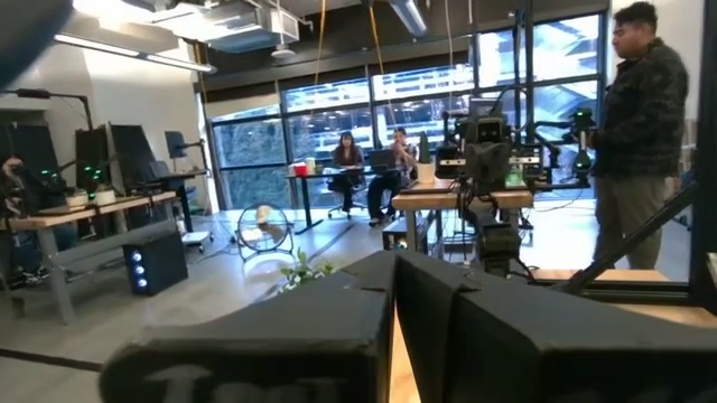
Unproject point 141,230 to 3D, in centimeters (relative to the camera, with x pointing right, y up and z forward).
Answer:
(-216.4, -24.6, 355.6)

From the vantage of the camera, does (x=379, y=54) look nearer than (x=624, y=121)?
No

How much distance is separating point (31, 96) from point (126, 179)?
1385 millimetres

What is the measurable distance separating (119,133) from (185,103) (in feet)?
4.80

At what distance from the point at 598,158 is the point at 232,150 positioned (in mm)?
4739

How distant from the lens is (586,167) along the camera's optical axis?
186.2 centimetres

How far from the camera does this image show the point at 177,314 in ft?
9.43

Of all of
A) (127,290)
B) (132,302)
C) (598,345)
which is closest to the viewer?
(598,345)

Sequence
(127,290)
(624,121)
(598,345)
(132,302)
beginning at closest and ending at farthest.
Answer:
(598,345), (624,121), (132,302), (127,290)

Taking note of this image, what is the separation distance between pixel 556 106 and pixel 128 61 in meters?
5.07

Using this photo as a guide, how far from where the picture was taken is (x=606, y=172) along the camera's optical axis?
5.806ft

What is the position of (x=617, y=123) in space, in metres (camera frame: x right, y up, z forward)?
(1.209, 0.384, 1.691)

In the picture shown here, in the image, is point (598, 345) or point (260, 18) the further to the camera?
point (260, 18)

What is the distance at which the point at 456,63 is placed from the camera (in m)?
4.25

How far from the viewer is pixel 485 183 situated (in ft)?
2.17

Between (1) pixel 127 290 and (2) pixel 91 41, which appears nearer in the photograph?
(1) pixel 127 290

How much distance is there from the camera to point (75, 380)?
84.05 inches

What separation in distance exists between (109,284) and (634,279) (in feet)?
14.26

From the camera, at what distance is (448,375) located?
66 millimetres

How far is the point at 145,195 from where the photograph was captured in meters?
3.60

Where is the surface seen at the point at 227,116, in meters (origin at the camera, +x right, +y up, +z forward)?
(-1.946, 1.291, 5.294)

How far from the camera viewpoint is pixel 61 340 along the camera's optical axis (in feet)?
8.55

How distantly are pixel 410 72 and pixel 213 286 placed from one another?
129.16 inches
